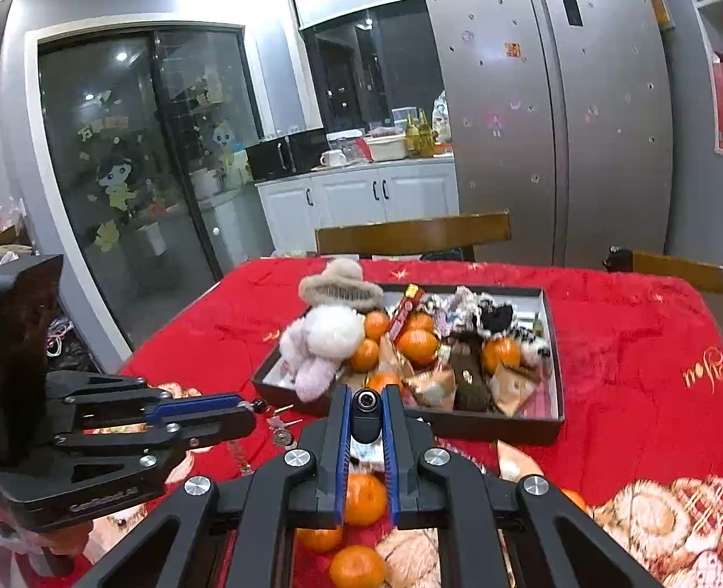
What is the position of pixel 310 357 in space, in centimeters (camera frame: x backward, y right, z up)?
(-31.2, -4.9, -6.1)

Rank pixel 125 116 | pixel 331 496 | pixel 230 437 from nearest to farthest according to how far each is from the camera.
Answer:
pixel 331 496 < pixel 230 437 < pixel 125 116

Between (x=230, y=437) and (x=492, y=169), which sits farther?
(x=492, y=169)

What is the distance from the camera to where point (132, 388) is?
0.155 m

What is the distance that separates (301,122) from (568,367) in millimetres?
2278

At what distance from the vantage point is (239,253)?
7.124 feet

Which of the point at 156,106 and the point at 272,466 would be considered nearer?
the point at 272,466

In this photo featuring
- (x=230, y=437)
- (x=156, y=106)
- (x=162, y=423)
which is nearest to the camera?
(x=162, y=423)

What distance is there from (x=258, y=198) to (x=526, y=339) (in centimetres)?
224.3

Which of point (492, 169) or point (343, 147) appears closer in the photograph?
point (492, 169)

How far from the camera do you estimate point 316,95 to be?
1976 mm

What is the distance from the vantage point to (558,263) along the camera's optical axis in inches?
44.64

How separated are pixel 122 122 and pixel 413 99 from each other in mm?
1677

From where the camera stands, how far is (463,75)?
92.4cm

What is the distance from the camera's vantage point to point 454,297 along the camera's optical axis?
404mm

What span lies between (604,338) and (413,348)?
0.240 meters

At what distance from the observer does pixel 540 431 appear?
222mm

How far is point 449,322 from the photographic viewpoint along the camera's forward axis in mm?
375

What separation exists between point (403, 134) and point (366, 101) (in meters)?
0.528

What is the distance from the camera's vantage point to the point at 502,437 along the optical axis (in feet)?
0.791

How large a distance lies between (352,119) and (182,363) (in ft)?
6.647

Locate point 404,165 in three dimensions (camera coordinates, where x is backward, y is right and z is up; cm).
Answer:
(-160.3, 22.0, 67.0)

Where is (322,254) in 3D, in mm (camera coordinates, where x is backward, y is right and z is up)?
(-818, -99, 99)
